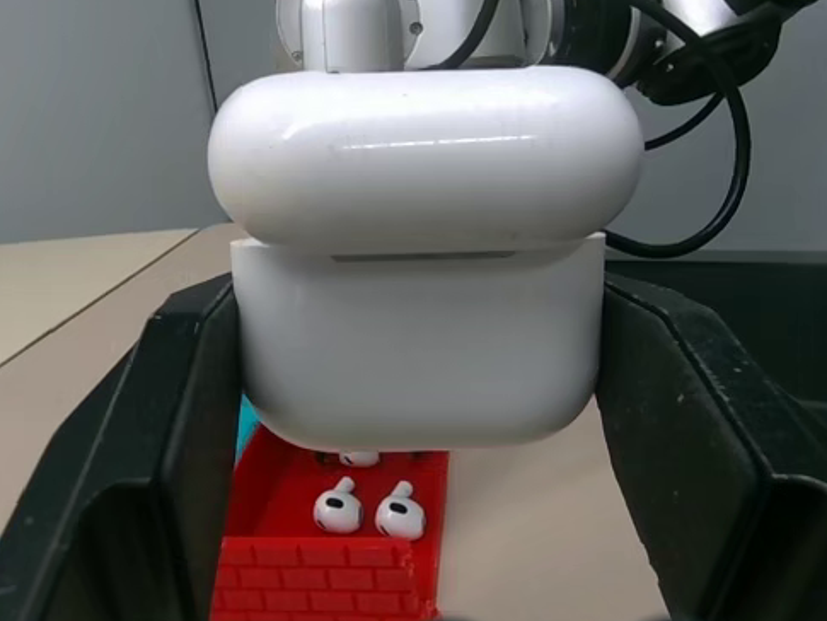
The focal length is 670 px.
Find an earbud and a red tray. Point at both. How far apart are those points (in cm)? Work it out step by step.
Earbud: at (398, 517), depth ~ 23.0 cm
Red tray: at (292, 577), depth ~ 19.4 cm
Offset across the image ~ 3.4 cm
Depth offset = 23.0 - 19.4 = 3.6 cm
Distance = sqrt(offset across the image**2 + depth offset**2) = sqrt(3.4**2 + 3.6**2) = 5.0 cm
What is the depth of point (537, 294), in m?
0.085
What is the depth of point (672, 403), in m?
0.070
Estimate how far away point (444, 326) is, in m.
0.087
